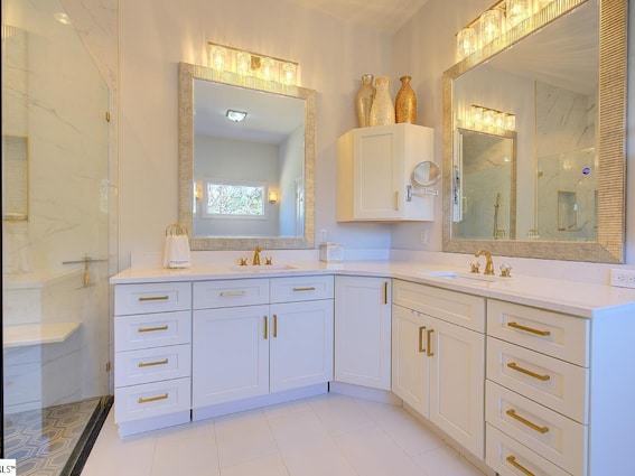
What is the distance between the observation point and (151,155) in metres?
2.18

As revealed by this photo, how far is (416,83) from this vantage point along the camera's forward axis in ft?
8.60

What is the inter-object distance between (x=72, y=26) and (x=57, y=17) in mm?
195

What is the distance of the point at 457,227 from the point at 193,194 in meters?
1.95

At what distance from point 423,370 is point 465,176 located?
4.44 feet

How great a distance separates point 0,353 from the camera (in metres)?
1.12

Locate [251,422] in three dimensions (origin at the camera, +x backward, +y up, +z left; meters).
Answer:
(-1.82, -1.09, 0.39)

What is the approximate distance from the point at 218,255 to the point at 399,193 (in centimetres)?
144

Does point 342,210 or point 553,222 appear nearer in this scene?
point 553,222

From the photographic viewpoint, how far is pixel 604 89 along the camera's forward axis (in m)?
1.39

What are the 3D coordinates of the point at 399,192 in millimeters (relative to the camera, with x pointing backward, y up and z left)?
(-2313, 347, -622)

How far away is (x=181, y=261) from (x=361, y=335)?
128 centimetres

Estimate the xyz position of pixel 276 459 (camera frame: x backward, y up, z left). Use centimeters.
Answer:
(-151, -109, 20)

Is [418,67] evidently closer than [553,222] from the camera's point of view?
No

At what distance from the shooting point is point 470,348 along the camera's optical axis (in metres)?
1.41

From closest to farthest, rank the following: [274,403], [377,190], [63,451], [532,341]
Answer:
[532,341] < [63,451] < [274,403] < [377,190]

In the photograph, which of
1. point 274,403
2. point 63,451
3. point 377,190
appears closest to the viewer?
point 63,451

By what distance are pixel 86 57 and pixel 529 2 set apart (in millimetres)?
2626

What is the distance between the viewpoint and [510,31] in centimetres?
186

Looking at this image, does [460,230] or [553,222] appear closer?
[553,222]

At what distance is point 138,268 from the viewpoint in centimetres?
206

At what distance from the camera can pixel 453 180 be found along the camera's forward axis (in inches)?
89.0

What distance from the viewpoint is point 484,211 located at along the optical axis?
2042mm
